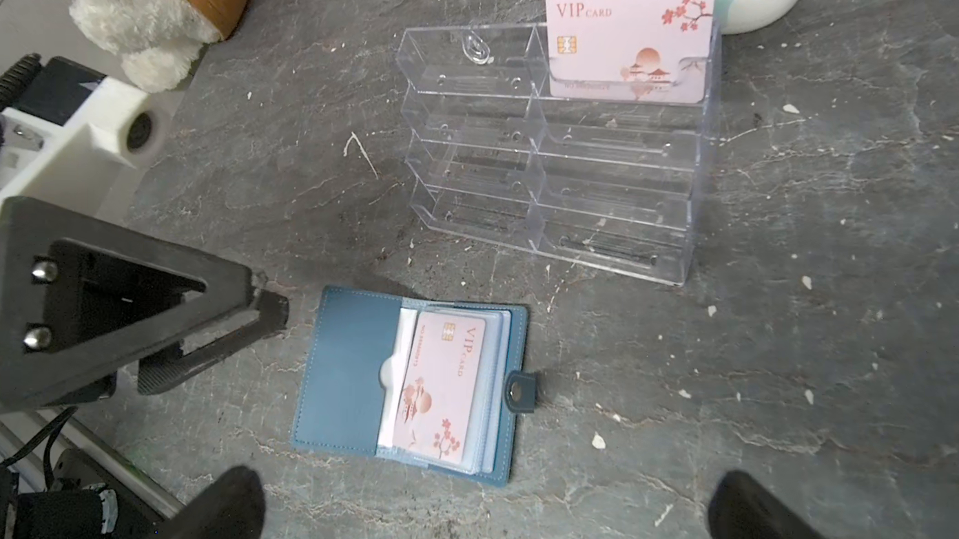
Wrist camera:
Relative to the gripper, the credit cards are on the left.
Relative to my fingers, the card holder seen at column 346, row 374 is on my left.
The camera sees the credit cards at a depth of 31.4 cm.
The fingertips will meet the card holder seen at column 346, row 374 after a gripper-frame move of 10.2 cm to the left, 15.8 cm down and 20.0 cm forward.
